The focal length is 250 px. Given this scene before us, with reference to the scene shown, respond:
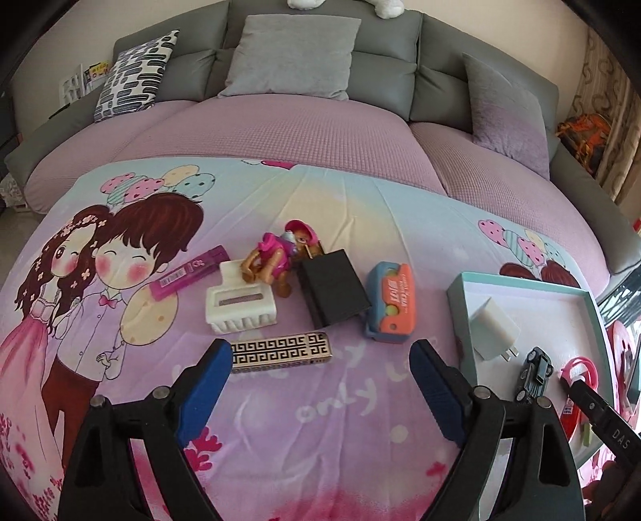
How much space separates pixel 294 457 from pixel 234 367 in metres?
0.075

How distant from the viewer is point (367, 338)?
0.630ft

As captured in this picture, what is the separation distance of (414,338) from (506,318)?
3.33 inches

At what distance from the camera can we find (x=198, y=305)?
0.191m

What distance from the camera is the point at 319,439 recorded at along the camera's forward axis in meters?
0.142

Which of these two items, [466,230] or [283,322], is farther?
[466,230]

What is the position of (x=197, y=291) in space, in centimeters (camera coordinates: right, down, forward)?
(-10.7, 1.4, 19.8)

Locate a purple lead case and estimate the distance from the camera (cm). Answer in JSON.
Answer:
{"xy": [188, 273], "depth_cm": 19.6}

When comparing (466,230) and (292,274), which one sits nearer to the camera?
(292,274)

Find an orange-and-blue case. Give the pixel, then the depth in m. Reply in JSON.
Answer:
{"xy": [391, 302], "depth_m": 0.191}

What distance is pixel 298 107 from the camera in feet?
1.668

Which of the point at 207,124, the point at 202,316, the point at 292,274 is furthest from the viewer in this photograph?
the point at 207,124

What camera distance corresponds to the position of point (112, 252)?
20.2cm

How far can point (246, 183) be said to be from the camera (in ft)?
0.955

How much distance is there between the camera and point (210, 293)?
0.173 meters

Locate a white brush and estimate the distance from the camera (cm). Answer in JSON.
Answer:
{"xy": [240, 306], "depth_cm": 16.5}

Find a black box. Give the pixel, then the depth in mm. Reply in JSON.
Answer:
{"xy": [334, 293], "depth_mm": 178}

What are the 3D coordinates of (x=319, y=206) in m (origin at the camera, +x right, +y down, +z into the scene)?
(0.000, -0.080, 0.275)

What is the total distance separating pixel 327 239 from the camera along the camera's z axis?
0.812 ft

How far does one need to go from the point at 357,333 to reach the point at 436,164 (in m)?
0.503

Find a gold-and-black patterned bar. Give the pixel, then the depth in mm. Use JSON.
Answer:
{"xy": [281, 350], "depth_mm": 166}

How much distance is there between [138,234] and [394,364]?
291 millimetres
